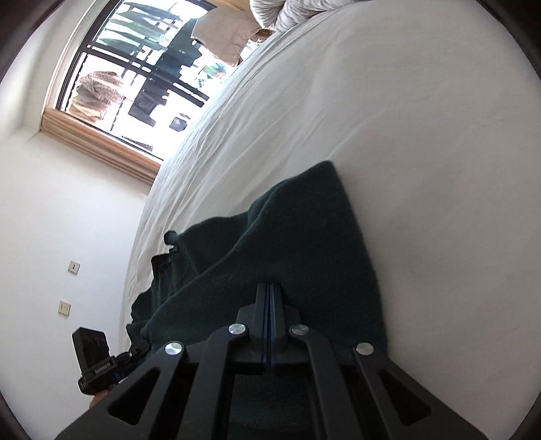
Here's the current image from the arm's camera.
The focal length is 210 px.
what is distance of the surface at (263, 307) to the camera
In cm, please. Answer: It's roughly 9.8 cm from the lens.
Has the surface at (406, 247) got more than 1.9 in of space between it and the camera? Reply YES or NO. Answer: YES.
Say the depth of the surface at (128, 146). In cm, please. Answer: I'd say 190.2 cm.
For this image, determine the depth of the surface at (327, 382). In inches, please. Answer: That's 2.0 in.
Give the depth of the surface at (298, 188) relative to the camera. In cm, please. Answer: It's about 15.2 cm away.
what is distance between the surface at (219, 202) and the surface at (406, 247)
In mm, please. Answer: Around 243 mm.
